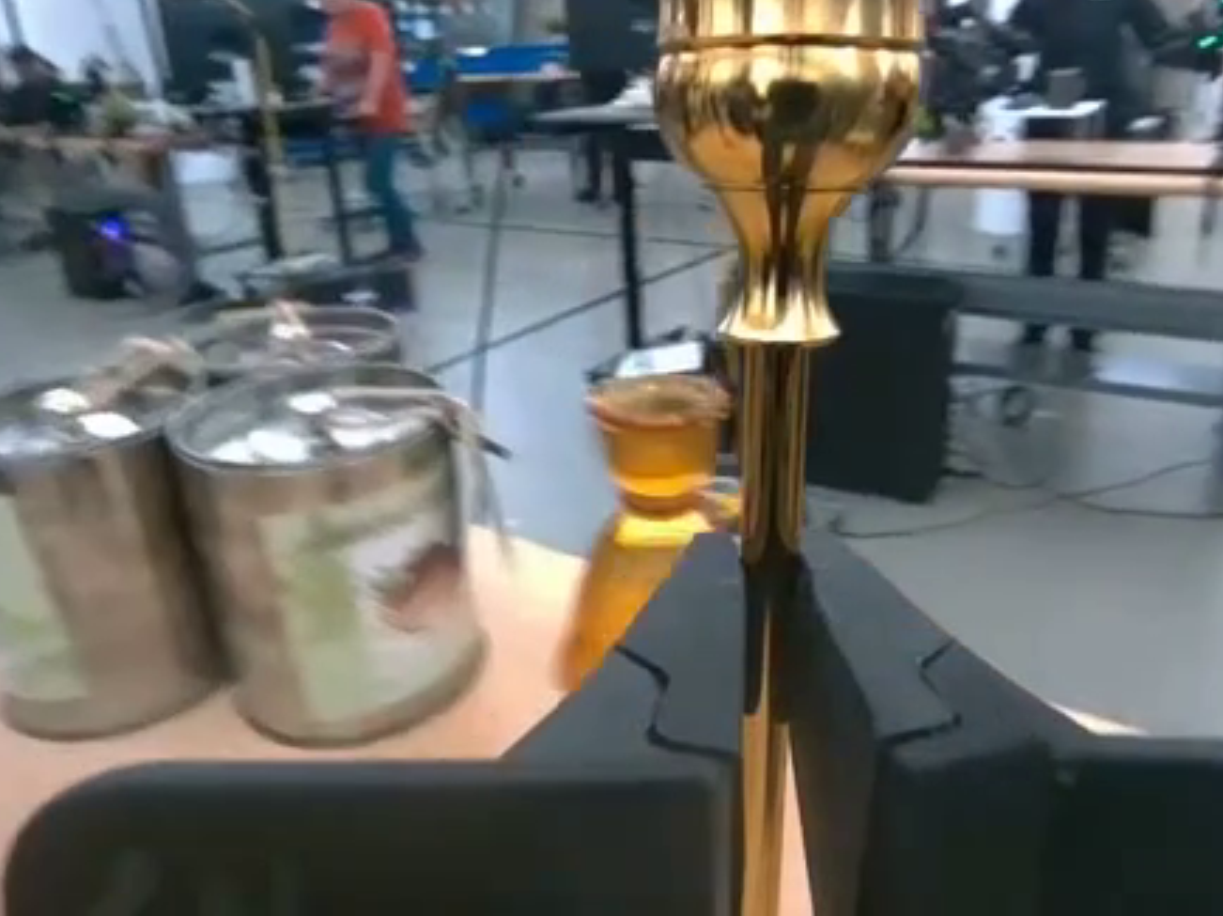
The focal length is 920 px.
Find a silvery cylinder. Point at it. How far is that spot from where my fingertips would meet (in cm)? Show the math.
Where the fingertips would meet: at (753, 569), depth ≈ 10.9 cm
Silvery cylinder: at (317, 452), depth ≈ 23.6 cm
Ahead = object depth - fingertip depth = 23.6 - 10.9 = 12.7 cm
Right of the fingertips ≈ -10.1 cm
Down from the fingertips ≈ -0.9 cm
Total distance = √(ahead² + right² + down²) = √(12.7² + (-10.1)² + (-0.9)²) = 16.3 cm
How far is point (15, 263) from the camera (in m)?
5.329
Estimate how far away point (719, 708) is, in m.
0.064
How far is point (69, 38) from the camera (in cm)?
501.6
